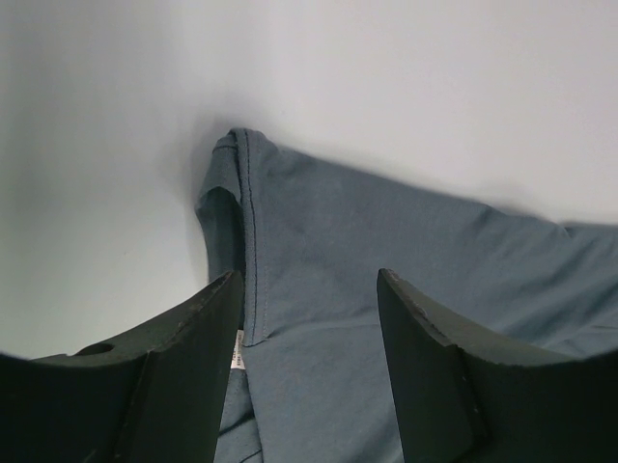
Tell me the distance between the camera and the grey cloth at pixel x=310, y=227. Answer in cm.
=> 21.3
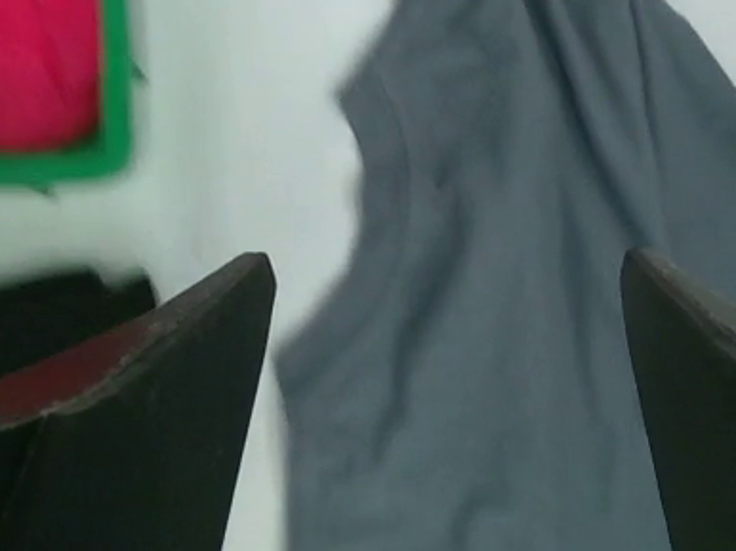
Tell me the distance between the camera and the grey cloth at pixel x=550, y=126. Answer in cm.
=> 40.9
